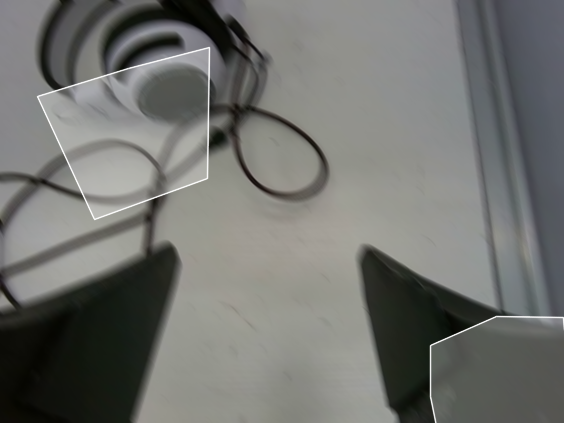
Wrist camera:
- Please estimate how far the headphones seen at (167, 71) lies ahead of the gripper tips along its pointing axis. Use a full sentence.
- Only counting the approach direction, the headphones seen at (167, 71) is forward of the fingertip plane by 17.8 centimetres.
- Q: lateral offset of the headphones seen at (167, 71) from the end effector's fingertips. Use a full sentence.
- The left/right gap between the gripper fingers and the headphones seen at (167, 71) measures 8.5 centimetres left.
